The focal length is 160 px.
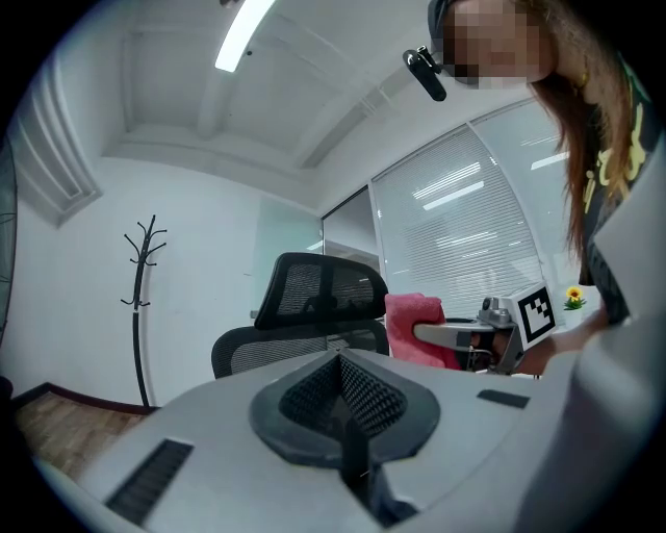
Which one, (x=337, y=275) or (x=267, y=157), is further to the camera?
(x=267, y=157)

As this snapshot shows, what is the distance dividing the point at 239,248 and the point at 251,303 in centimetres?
59.0

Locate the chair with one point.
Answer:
[312,303]

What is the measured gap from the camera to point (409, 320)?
0.197 m

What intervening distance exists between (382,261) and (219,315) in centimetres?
162.1

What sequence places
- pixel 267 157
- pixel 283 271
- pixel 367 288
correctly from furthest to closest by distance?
pixel 267 157 → pixel 367 288 → pixel 283 271

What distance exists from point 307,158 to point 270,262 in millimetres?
1899

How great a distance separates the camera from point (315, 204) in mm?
2368

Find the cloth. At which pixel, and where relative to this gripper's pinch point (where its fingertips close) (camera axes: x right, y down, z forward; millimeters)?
(414, 320), offset (100, 18, 84)

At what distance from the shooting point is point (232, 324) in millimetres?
1322

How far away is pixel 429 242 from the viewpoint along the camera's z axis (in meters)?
1.097

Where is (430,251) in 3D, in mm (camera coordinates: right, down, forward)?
(730, -126, 1087)

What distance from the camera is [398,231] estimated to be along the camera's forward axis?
131.0 centimetres

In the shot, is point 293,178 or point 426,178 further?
point 293,178

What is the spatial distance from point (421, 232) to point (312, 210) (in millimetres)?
1604

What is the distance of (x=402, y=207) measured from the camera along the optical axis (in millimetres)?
1296

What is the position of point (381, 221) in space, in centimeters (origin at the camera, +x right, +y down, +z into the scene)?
(45.3, -45.4, 145.3)

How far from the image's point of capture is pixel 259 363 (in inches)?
10.56

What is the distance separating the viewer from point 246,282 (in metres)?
1.481
